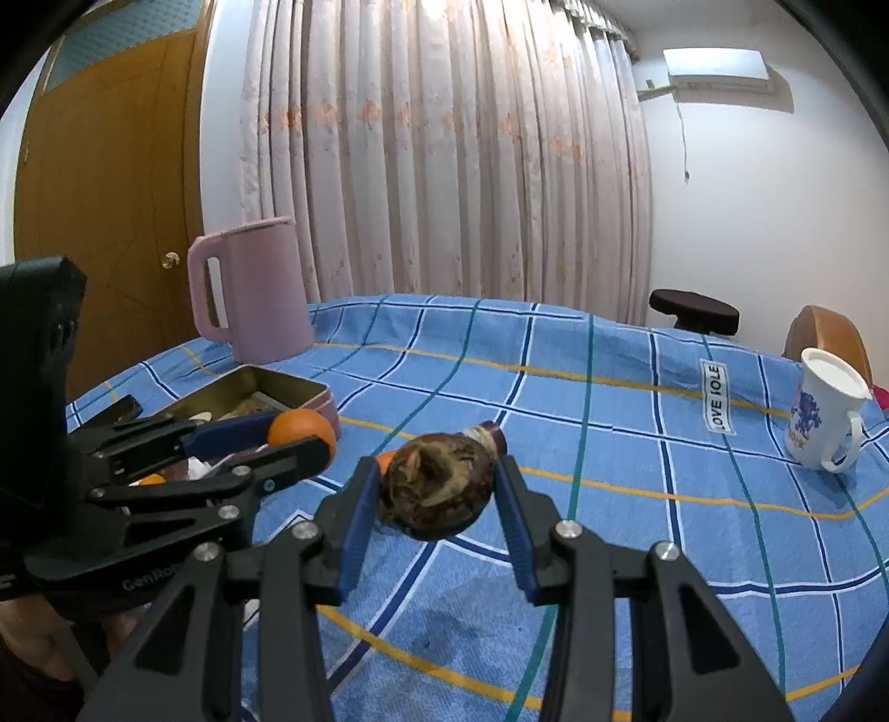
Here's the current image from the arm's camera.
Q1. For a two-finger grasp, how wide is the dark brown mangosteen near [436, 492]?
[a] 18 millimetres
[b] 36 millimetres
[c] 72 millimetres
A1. b

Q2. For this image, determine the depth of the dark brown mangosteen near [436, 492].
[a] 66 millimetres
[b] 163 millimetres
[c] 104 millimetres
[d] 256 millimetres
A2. c

